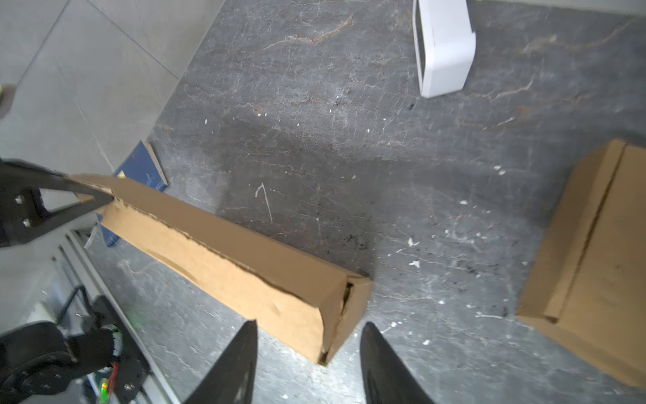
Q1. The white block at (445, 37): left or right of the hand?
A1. Right.

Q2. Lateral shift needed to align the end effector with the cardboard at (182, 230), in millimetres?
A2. 106 mm to the left.

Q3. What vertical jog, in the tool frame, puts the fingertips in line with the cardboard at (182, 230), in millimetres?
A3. 21 mm down.

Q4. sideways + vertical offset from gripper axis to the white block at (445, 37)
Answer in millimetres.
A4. 153 mm to the right, 127 mm up.

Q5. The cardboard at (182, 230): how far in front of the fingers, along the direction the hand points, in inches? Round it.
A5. 4 in.

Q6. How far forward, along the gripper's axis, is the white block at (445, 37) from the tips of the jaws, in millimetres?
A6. 232 mm.

